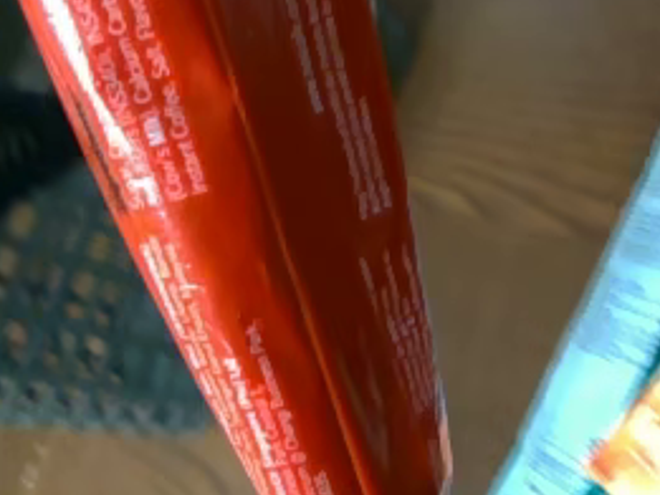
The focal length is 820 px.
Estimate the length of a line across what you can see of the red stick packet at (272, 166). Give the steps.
True size ≈ 2.8 cm
Edges: (120, 226), (393, 119)
Size in pixels = sqrt((393 - 120)^2 + (226 - 119)^2) = 293 px
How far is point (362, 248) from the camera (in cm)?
7.7
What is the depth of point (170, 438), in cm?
68.2
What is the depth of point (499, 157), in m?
0.48
